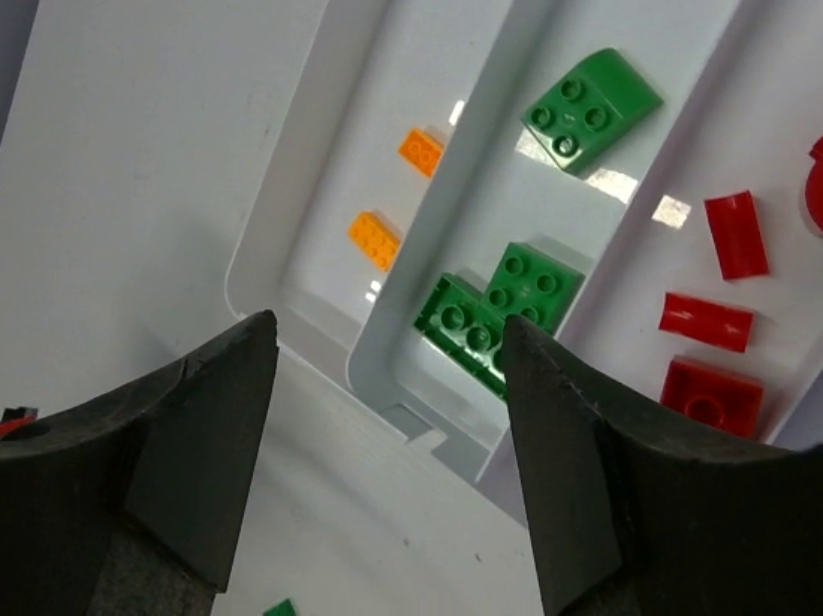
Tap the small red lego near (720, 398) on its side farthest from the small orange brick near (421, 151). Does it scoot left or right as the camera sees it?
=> left
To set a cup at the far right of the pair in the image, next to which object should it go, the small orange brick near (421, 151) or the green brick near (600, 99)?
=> the green brick
